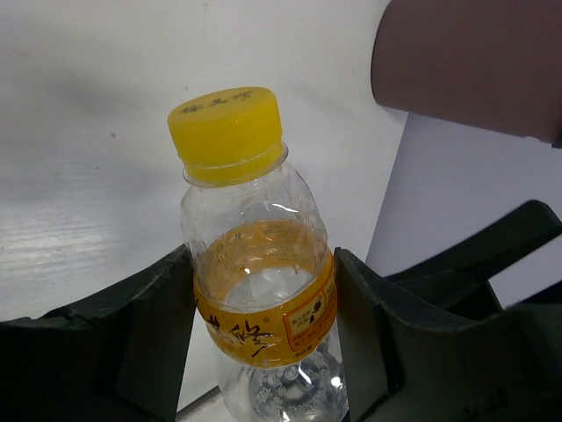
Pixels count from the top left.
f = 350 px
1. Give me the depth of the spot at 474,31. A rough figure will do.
~16 inches.
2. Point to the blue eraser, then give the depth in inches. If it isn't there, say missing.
missing
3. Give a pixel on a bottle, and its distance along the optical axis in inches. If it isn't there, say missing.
256,294, 4 inches
